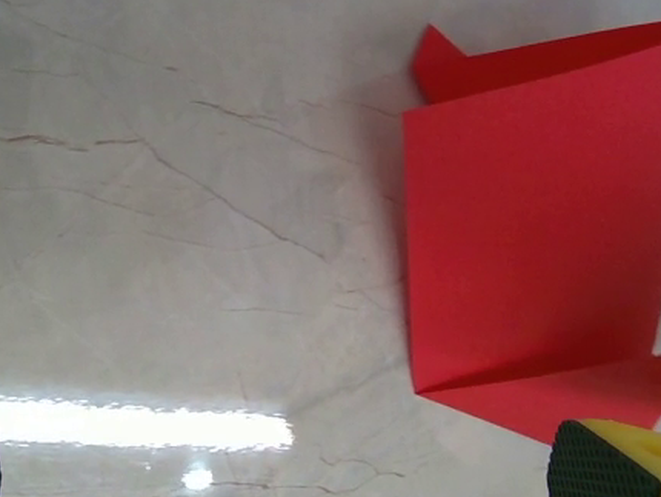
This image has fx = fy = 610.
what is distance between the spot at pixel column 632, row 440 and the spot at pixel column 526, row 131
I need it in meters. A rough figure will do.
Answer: 0.09 m
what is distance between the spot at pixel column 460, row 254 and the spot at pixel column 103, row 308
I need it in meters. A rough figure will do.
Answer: 0.10 m
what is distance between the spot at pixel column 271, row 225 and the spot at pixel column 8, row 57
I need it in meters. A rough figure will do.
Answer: 0.07 m
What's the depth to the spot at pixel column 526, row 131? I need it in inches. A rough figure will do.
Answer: 6 in
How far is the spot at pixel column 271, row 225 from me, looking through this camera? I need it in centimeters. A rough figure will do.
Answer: 15 cm
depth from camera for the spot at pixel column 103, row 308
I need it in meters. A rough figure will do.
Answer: 0.14 m
